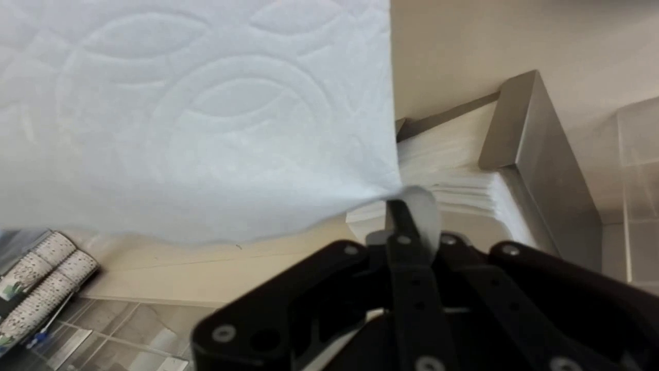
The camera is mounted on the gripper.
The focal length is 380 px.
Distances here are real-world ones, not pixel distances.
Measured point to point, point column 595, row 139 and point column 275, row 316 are 0.30 metres apart.
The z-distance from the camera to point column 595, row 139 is 0.29 metres.
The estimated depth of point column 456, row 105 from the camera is 0.32 metres.
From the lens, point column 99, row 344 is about 0.88 metres away.
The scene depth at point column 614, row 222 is 0.33 metres.
